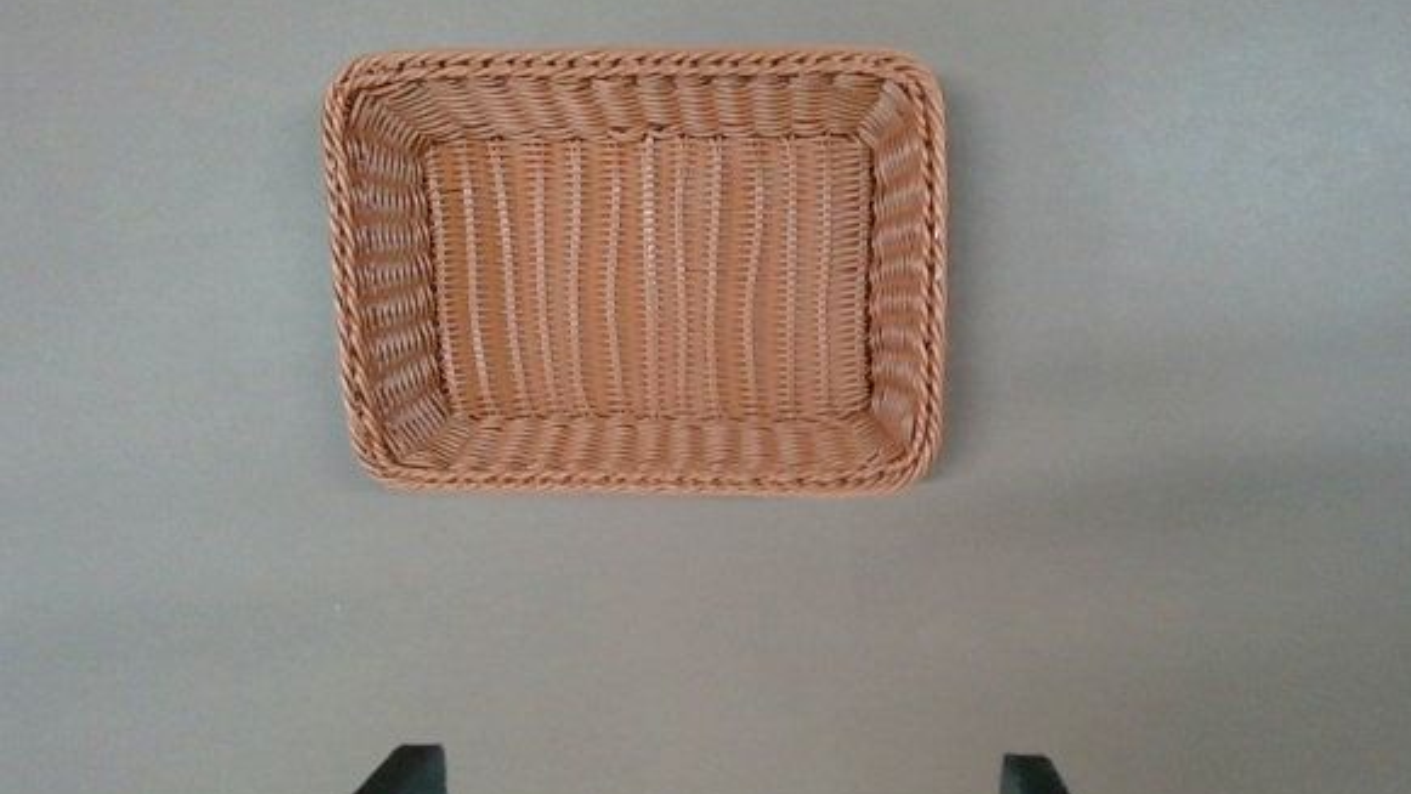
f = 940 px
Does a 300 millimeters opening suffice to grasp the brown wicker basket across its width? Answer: Yep.
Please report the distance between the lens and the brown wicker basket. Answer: About 541 millimeters.
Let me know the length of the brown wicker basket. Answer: About 345 millimeters.
